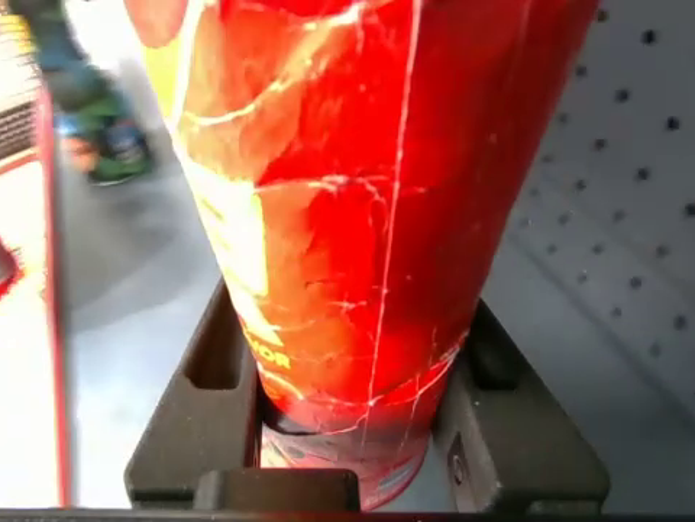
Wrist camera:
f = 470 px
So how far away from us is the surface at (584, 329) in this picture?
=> 11.2 inches
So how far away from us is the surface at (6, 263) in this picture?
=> 10.0 inches
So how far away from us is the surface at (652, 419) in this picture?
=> 10.1 inches
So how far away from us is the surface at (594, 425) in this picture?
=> 10.1 inches
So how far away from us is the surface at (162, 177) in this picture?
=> 15.4 inches
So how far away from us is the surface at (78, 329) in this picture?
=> 11.6 inches
